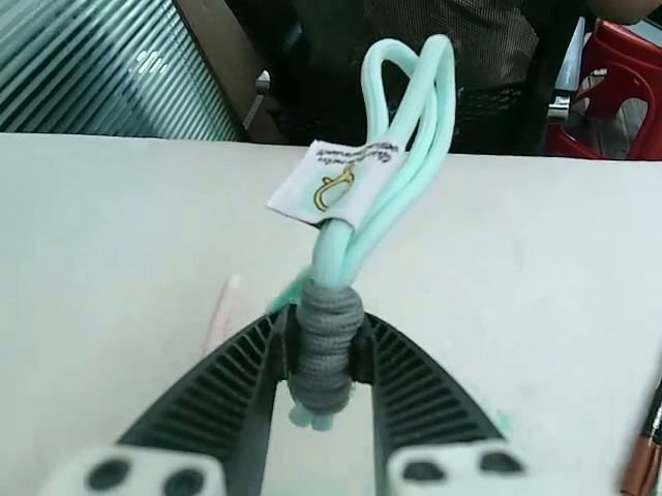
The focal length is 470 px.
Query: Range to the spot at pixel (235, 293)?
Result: 0.429 m
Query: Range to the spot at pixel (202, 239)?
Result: 0.470 m
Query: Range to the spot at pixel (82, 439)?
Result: 0.375 m
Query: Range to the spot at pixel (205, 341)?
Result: 0.406 m
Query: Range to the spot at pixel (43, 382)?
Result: 0.406 m
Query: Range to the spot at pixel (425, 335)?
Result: 0.382 m
